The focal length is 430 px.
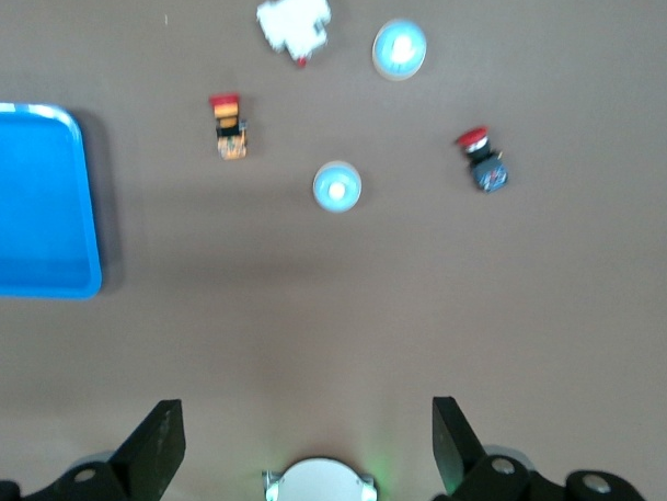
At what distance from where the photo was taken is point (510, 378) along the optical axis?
0.647m

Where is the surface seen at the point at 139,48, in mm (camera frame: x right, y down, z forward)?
(-246, -256, 536)

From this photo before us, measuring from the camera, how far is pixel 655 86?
0.519 m

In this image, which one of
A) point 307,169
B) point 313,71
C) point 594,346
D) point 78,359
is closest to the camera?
point 313,71

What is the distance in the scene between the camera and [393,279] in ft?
1.998

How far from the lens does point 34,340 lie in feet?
2.185

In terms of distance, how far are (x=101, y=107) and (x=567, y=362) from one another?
0.756 m

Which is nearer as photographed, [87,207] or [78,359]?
[87,207]

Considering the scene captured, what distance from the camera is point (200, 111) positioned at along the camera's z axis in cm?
55.4

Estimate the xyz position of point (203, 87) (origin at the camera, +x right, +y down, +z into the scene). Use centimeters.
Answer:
(-16.8, -21.1, 54.5)

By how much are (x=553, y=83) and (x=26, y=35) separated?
0.668m

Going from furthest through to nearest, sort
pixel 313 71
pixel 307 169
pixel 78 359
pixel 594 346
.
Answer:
pixel 78 359 > pixel 594 346 > pixel 307 169 > pixel 313 71

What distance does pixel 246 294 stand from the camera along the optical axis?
0.626m

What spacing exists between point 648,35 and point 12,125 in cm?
81.7

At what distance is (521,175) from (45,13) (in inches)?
25.29

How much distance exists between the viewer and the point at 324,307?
24.66 inches

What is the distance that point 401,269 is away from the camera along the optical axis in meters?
0.604

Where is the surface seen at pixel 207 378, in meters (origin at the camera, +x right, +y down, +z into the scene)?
(-0.200, 0.204, 0.672)

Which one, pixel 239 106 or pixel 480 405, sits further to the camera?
pixel 480 405

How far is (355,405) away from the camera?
0.673 metres

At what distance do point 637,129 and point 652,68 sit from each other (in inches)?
2.84

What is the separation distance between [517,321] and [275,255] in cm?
36.6

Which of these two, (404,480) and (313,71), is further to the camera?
(404,480)
